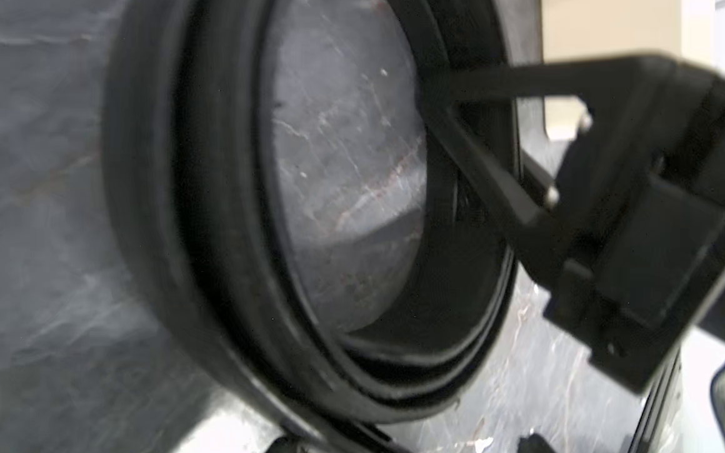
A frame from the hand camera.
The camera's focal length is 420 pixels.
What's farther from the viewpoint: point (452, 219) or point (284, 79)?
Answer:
point (452, 219)
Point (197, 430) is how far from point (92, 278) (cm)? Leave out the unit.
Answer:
4.3
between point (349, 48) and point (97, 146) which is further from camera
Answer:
point (349, 48)
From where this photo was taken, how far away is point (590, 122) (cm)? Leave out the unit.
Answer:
11.0
